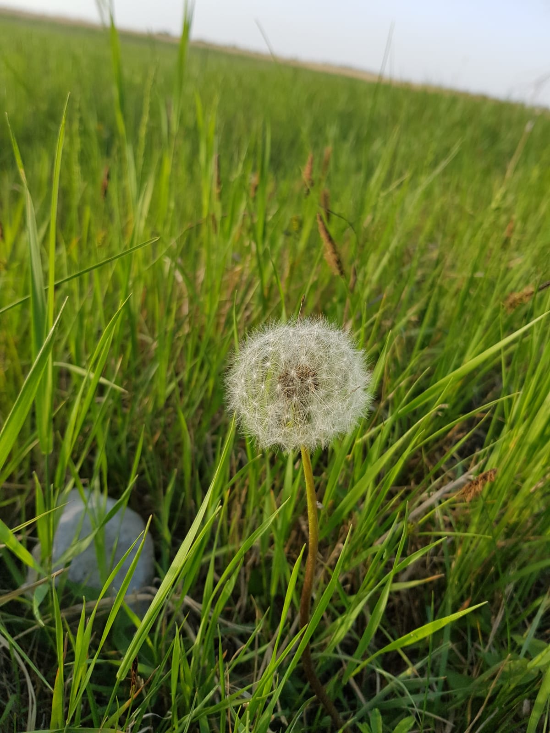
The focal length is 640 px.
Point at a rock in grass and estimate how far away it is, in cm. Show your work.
Position in the image: (106, 537)
Edge pixels: (60, 519), (152, 576)
Apparent size = sqrt((152 - 60)^2 + (576 - 519)^2) = 108 px
Real size: about 4.8 cm
Depth = focal length * real size / apparent size = 640 * 4.8 / 108 = 28.4 cm
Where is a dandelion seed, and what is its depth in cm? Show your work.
Position in the image: (299, 384)
Edge pixels: (228, 399), (369, 371)
Apparent size = sqrt((369 - 228)^2 + (399 - 371)^2) = 144 px
Real size: about 4.8 cm
Depth = focal length * real size / apparent size = 640 * 4.8 / 144 = 21.3 cm
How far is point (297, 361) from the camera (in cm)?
20.7
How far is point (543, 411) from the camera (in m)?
0.245
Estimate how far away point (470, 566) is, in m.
0.259
